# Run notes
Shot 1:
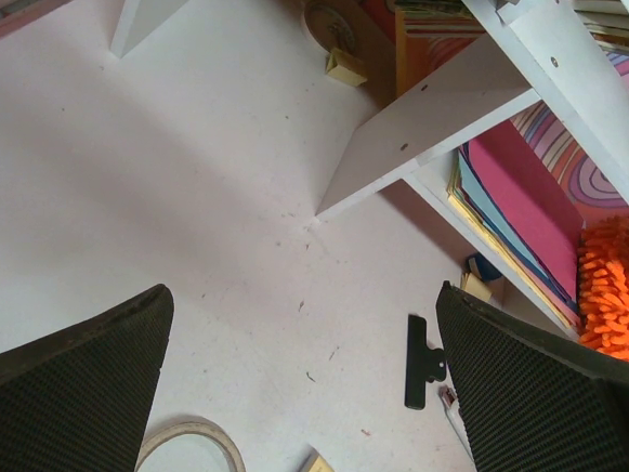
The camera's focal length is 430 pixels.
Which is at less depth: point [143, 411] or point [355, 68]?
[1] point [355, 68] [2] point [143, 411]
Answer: [2]
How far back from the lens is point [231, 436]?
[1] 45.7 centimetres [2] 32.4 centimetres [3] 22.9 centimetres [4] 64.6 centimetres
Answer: [2]
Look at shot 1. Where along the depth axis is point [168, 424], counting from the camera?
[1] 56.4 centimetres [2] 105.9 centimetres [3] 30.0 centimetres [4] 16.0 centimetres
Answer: [3]
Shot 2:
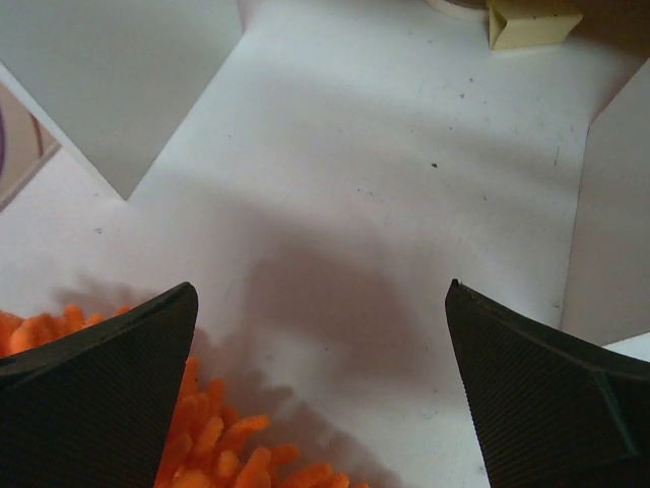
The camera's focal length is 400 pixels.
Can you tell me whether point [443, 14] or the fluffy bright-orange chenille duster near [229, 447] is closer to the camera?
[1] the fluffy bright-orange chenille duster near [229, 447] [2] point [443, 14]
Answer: [1]
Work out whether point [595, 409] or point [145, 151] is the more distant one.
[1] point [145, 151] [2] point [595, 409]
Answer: [1]
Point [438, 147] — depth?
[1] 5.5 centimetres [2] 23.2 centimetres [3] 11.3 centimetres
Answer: [2]
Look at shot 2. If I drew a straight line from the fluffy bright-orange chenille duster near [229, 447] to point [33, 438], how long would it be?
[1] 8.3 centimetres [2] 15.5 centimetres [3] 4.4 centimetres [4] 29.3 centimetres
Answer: [1]
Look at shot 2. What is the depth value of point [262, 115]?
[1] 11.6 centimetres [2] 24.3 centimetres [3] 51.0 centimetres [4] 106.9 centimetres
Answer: [2]
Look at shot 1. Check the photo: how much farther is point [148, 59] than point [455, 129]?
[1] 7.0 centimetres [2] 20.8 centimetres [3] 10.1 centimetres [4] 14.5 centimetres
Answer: [1]
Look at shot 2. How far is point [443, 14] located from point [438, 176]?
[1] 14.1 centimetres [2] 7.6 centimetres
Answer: [1]
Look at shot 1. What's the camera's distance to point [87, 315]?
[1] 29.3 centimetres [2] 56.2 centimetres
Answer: [1]
